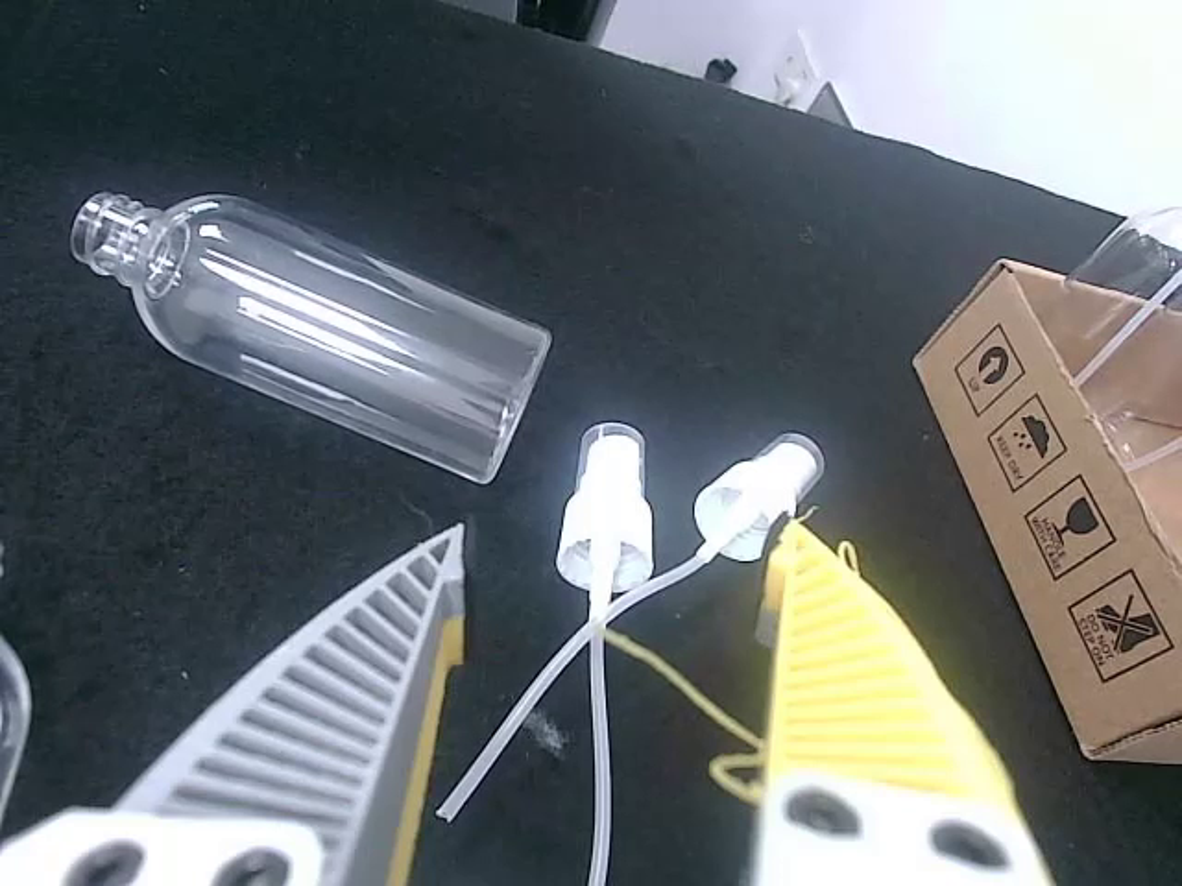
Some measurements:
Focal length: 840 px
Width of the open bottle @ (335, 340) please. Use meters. Approximately 0.045 meters.
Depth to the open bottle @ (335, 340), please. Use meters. I'd estimate 0.205 meters.
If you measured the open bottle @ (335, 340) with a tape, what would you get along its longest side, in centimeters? Best guess, 12.2 centimeters.
